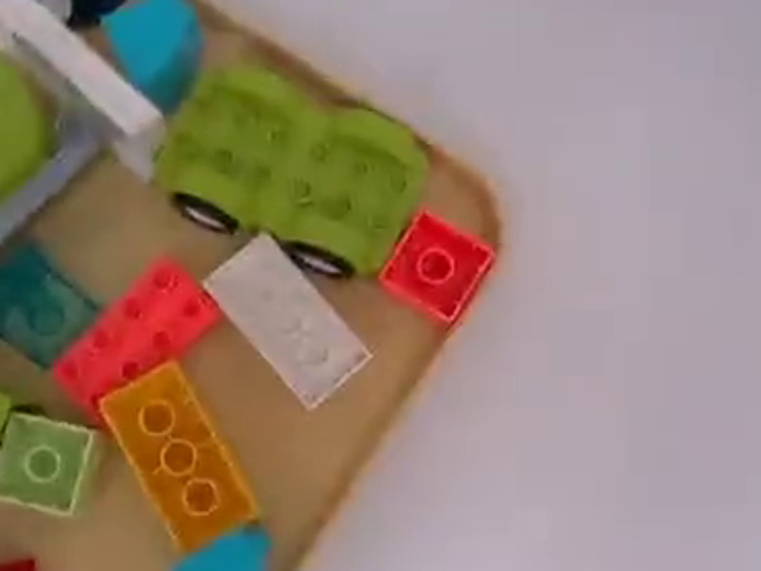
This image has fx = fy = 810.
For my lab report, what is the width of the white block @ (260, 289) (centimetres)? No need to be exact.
3 centimetres.
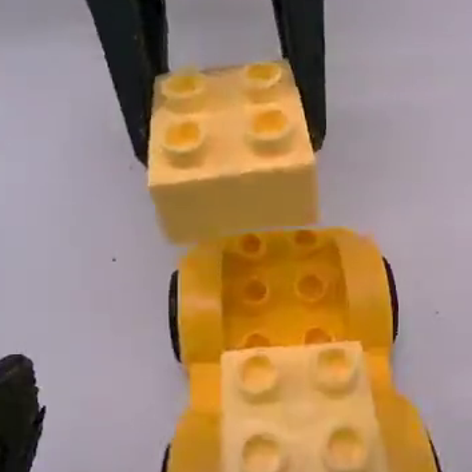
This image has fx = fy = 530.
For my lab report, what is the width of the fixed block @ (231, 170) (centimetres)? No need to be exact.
3 centimetres.
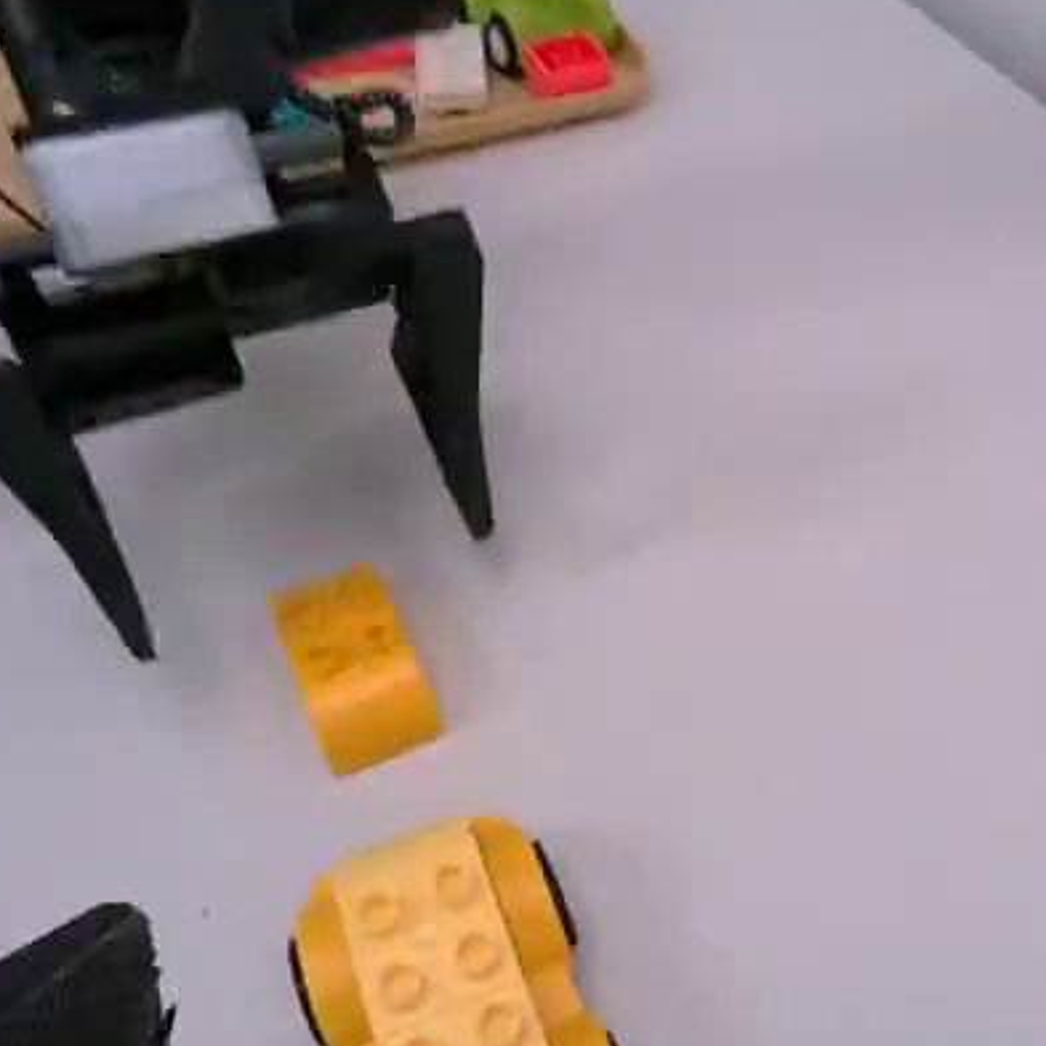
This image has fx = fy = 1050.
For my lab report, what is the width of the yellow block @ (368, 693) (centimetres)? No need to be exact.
3 centimetres.
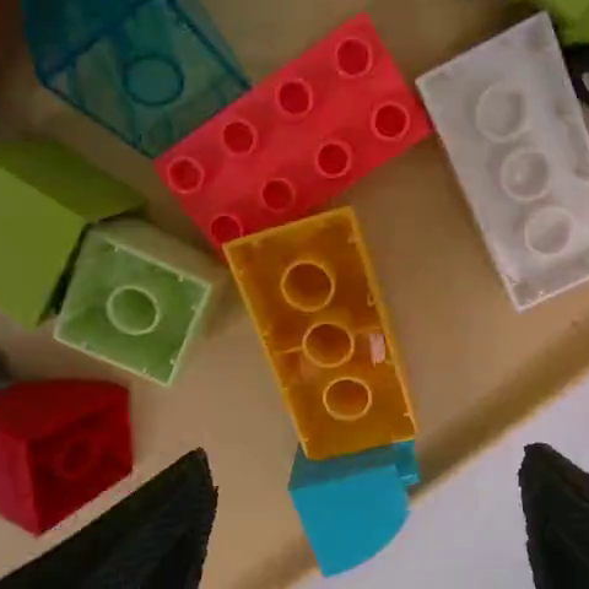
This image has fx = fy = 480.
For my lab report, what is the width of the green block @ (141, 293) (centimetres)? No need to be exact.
3 centimetres.
